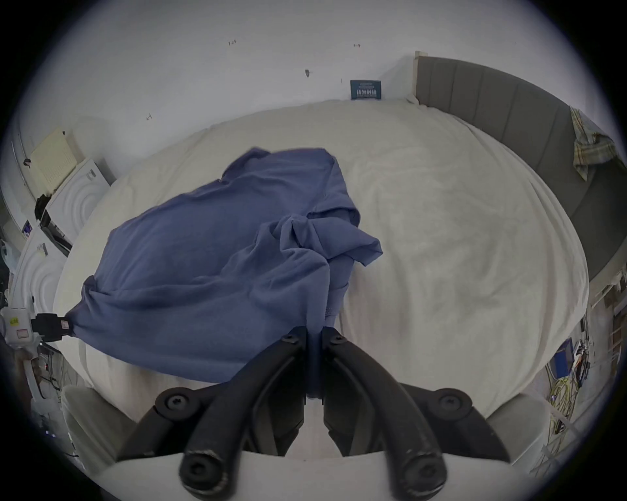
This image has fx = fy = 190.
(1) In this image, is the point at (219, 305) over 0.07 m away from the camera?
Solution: yes
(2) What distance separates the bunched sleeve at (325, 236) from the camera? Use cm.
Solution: around 16.9 cm
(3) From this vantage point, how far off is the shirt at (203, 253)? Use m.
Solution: around 0.221 m
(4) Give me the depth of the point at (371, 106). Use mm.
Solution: around 588 mm
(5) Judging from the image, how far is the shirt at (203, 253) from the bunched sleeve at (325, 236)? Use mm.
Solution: around 167 mm
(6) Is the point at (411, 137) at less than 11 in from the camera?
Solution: no
